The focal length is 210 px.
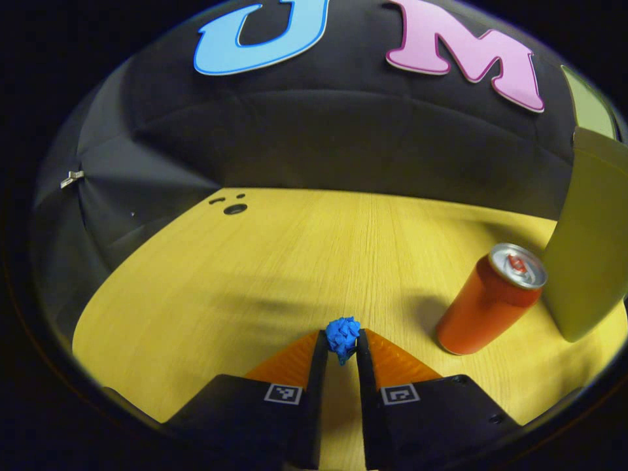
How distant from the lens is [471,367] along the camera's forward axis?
0.364ft

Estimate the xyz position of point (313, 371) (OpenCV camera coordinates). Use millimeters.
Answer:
(-3, 76, 84)

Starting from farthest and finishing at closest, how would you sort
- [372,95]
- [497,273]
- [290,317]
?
[372,95] > [290,317] > [497,273]

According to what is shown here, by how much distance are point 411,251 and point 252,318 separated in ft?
0.751

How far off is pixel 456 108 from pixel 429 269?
0.334 meters

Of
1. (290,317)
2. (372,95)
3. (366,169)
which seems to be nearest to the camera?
(290,317)

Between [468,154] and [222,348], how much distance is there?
515mm

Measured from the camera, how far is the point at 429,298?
19.7cm

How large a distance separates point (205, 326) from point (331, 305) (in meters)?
0.139

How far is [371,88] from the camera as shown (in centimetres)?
26.9

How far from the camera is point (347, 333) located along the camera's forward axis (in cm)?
12.9

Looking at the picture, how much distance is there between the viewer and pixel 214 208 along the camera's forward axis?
1.446 ft

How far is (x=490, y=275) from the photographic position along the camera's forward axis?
0.101m

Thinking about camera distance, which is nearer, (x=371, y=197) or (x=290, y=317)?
(x=290, y=317)

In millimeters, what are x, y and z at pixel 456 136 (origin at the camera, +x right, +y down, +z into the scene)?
(260, -218, 284)

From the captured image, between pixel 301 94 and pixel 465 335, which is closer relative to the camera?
pixel 465 335

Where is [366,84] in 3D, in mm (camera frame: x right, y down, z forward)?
(79, -301, 266)

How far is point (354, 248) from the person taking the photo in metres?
0.288

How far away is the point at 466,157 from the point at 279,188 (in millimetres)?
417

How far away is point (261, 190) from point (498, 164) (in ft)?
1.822

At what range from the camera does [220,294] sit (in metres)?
0.221

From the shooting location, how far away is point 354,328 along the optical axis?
0.134 metres
